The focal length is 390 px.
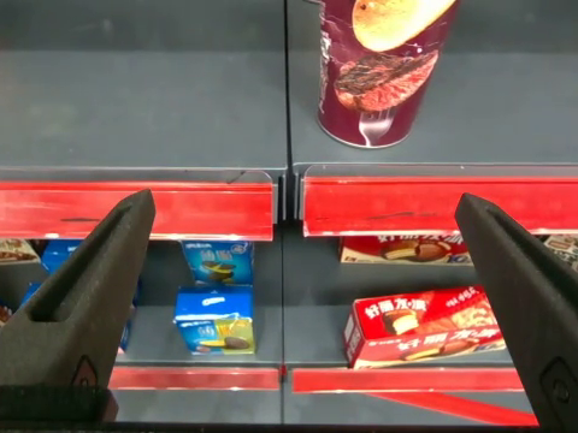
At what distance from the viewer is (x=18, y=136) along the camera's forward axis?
0.862ft

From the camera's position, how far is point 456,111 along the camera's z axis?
10.87 inches

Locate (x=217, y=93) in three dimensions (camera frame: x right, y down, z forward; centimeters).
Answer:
(-5.3, -9.1, 29.0)

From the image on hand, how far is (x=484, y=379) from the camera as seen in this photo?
0.556 meters

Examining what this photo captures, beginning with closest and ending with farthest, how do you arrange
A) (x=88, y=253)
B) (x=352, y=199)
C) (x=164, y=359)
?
1. (x=88, y=253)
2. (x=352, y=199)
3. (x=164, y=359)

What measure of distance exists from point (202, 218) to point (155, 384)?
1.347ft

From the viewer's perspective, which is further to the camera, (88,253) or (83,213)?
(83,213)

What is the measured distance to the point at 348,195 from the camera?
244 mm

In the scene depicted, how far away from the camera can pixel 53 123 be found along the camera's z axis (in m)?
0.271

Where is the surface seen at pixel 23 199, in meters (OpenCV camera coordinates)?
(-0.167, -0.011, 0.242)

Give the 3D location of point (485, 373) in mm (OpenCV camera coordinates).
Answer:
(272, 218, 549)

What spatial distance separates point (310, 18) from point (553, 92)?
0.206 m

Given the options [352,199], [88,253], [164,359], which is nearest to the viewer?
[88,253]

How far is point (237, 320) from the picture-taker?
1.557ft

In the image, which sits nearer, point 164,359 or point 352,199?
point 352,199

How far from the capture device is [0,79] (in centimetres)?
30.2

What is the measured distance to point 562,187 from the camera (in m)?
0.242

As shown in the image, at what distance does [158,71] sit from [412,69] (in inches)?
7.79

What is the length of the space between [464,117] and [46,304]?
0.272 meters

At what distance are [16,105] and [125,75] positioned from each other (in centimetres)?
8.1

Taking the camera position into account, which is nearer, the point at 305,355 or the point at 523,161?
the point at 523,161

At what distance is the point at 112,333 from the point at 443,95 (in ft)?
0.901

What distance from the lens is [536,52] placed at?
32.1 centimetres
